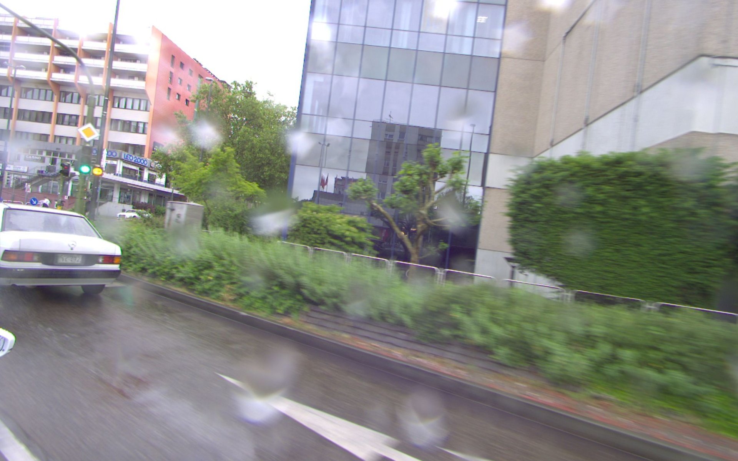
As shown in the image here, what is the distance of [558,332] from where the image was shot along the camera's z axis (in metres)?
4.57

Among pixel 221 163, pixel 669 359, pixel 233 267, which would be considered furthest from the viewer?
pixel 221 163

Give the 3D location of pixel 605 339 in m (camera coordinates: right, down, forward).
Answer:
(2.76, 1.12, 4.46)

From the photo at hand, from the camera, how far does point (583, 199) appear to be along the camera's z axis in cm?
826

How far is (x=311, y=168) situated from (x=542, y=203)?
523 inches

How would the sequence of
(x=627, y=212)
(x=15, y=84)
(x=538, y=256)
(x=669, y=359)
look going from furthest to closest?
(x=15, y=84) → (x=538, y=256) → (x=627, y=212) → (x=669, y=359)

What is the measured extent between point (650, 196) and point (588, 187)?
1.12 meters

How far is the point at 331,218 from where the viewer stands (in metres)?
12.3

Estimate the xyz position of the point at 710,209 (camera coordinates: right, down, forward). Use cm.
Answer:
(666, -59, 744)

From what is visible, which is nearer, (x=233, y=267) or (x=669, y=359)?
(x=669, y=359)

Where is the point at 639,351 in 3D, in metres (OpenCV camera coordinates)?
(2.98, 1.18, 4.21)

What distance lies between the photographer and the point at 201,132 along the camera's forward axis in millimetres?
36438

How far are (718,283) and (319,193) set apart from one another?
1574 cm

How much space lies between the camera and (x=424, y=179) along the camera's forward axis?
15.7 m

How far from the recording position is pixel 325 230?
1231cm

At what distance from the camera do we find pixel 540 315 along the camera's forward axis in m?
5.02

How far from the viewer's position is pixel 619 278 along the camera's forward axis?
7978 millimetres

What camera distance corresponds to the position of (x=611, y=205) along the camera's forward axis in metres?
8.00

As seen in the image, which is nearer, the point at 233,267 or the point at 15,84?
the point at 233,267

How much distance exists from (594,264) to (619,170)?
6.49 feet

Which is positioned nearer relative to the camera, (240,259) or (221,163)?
(240,259)

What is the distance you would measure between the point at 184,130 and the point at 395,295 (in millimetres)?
39482

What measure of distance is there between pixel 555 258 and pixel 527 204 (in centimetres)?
134
